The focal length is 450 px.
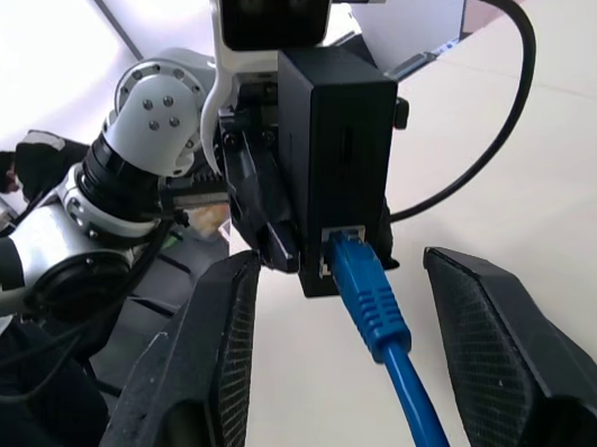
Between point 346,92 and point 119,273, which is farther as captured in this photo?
point 119,273

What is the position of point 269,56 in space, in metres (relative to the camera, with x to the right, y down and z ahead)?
(-0.011, -0.061, 0.161)

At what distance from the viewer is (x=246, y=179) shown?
0.469ft

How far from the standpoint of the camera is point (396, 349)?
0.088 metres

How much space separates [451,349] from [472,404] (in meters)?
0.016

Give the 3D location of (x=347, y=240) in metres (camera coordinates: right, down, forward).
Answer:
(0.013, 0.005, 0.117)

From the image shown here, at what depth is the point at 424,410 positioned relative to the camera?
77 mm

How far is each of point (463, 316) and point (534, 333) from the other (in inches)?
0.71

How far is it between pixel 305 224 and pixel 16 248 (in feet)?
0.829

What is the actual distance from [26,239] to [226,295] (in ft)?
0.898

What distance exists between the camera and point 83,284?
28.7 centimetres

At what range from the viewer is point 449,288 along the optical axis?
3.78 inches

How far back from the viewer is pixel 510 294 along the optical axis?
0.240 ft

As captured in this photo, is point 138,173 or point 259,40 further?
point 138,173

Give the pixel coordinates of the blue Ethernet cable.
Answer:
(369, 290)

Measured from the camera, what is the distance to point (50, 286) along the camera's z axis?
11.03 inches

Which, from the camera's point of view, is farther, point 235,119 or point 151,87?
point 151,87

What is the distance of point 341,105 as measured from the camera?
10.3 cm
